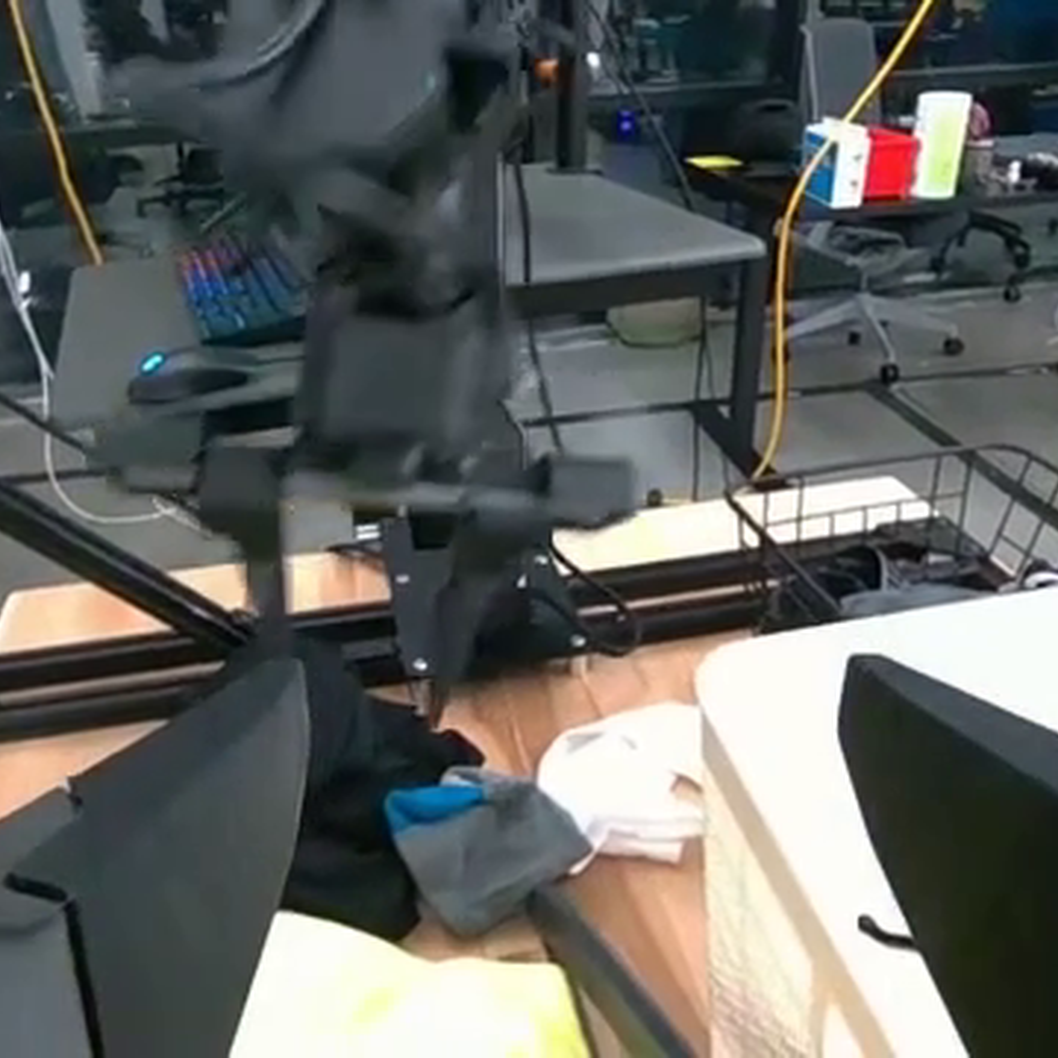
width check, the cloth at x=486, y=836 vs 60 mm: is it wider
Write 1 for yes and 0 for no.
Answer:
1
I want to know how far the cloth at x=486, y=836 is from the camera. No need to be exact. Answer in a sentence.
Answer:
By my estimate, the cloth at x=486, y=836 is 477 mm from the camera.
